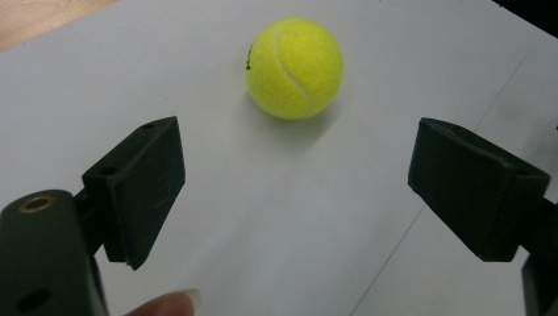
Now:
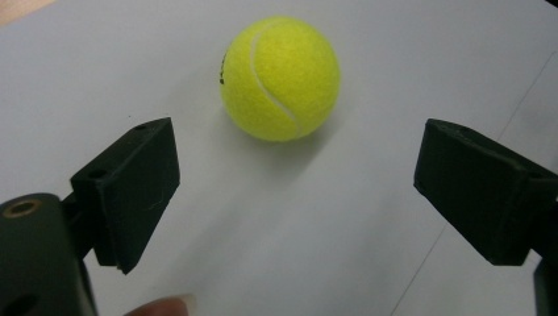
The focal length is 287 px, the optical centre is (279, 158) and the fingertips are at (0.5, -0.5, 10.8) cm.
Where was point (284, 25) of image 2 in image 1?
[300, 23]
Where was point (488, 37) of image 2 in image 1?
[469, 44]
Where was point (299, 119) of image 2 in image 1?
[311, 96]
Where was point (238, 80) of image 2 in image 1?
[263, 64]
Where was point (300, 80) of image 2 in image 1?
[312, 65]
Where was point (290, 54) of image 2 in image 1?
[305, 44]
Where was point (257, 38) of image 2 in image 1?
[278, 32]
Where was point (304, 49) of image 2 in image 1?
[316, 41]
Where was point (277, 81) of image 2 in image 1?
[295, 64]
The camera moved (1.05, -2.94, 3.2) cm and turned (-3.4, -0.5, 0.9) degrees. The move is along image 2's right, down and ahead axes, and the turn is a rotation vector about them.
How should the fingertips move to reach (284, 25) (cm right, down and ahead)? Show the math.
Match in image 1: (300, 23)
Lens distortion: small
With the camera's turn undone = (300, 23) rotated by (3.4, 0.5, -0.9) degrees = (301, 1)
Shift in y = 1 − 25 = -24 px
Pixels from centre = 1 − 158 = -157 px
Depth = (focal length × move down − pixels from centre × move ahead) / shift = (287 × (-2.94) − (-157) × 3.2) / (-24) = (-843.78 − (-502.4)) / (-24) = -341.38 / (-24) = 14.2 cm
Right of the camera = (x − centre x) × depth / focal length = (284 − 279) × 14.2 / 287 = 0.2 cm
Down from the camera = (y − centre y) × depth / focal length = (25 − 158) × 14.2 / 287 = -6.6 cm
From the fingertips = (right, down, depth) − fingertips = (0.2, -6.6, 14.2) − (0.5, -0.5, 10.8) = (-0.3, -6.1, 3.4) cm
Would closing now pinch that exact spot? no
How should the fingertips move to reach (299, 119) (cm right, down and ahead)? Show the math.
Match in image 1: (311, 96)
Lens distortion: small
With the camera's turn undone = (311, 96) rotated by (3.4, 0.5, -0.9) degrees = (313, 77)
Shift in y = 77 − 119 = -42 px
Pixels from centre = 77 − 158 = -81 px
Depth = (focal length × move down − pixels from centre × move ahead) / shift = (287 × (-2.94) − (-81) × 3.2) / (-42) = (-843.78 − (-259.2)) / (-42) = -584.58 / (-42) = 13.9 cm
Right of the camera = (x − centre x) × depth / focal length = (299 − 279) × 13.9 / 287 = 1.0 cm
Down from the camera = (y − centre y) × depth / focal length = (119 − 158) × 13.9 / 287 = -1.9 cm
From the fingertips = (right, down, depth) − fingertips = (1.0, -1.9, 13.9) − (0.5, -0.5, 10.8) = (0.5, -1.4, 3.1) cm
Would closing now pinch that exact spot? no
